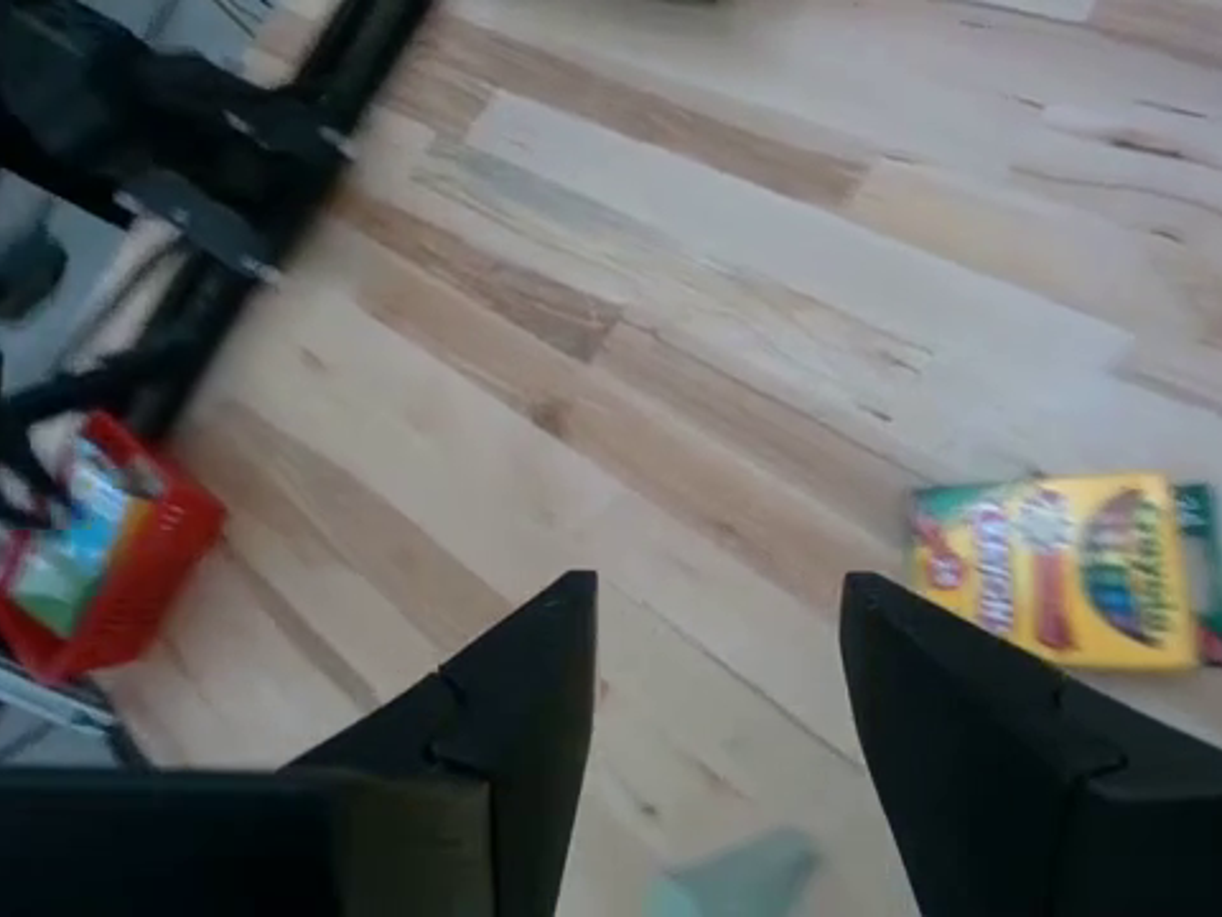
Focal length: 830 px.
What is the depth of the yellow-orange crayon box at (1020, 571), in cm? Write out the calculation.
Actual span ≈ 11.5 cm
Opposite edges: (910, 571), (1220, 571)
Span in pixels = 1220 - 910 = 310 px
Depth = focal length * actual span / span in pixels = 830 * 11.5 / 310 = 30.8 cm
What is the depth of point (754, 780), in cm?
37.3
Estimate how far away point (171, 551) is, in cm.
54.0
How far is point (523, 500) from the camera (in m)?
0.463
